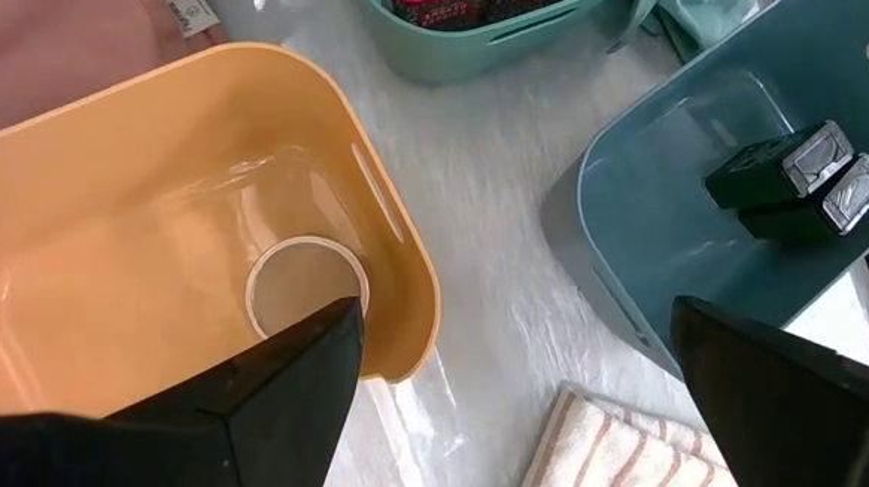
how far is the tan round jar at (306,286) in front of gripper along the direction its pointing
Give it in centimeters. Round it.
12 cm

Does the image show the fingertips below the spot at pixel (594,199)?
yes

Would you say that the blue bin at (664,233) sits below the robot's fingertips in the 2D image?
no

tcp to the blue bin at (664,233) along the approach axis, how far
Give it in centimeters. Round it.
27 cm

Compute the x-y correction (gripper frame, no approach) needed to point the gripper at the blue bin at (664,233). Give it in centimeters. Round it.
right by 14 cm / down by 8 cm

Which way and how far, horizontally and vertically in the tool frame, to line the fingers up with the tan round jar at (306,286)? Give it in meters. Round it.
left by 0.09 m / down by 0.05 m

